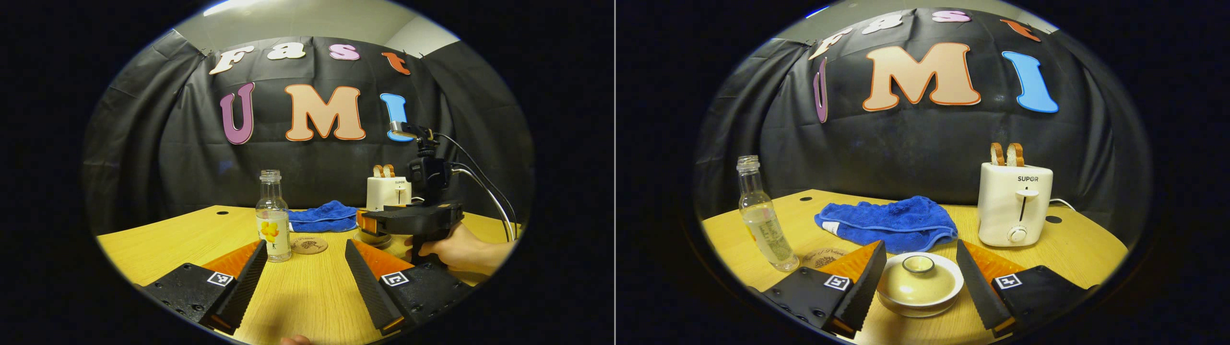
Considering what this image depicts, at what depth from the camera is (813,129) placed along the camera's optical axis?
0.523 m

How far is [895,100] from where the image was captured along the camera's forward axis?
0.418m

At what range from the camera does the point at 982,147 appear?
420 millimetres

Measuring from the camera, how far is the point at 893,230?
10.54 inches

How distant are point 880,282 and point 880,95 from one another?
53.1cm

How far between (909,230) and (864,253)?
0.164 m

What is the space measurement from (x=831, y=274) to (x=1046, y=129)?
1.896 ft

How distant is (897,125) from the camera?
0.451 metres

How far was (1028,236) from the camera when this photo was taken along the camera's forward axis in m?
0.208

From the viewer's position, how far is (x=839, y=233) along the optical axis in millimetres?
271

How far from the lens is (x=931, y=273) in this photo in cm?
11.8

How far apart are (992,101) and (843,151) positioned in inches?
21.84

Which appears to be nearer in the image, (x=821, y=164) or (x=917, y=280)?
(x=917, y=280)

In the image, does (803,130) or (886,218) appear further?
(803,130)

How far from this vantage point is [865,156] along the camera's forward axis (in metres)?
0.510

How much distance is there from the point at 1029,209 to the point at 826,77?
85.6cm

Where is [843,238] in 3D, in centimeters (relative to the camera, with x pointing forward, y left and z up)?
(26.8, 17.0, -14.9)

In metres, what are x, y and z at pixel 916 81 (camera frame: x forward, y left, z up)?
(0.390, 0.022, 0.339)

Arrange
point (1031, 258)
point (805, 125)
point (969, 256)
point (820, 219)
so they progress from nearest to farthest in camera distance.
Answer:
point (969, 256), point (1031, 258), point (820, 219), point (805, 125)

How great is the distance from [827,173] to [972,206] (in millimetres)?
623

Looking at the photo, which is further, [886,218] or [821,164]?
[821,164]

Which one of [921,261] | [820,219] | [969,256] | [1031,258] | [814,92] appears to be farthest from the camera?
[814,92]

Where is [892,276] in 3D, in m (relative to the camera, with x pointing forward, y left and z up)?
(0.113, 0.029, -0.107)
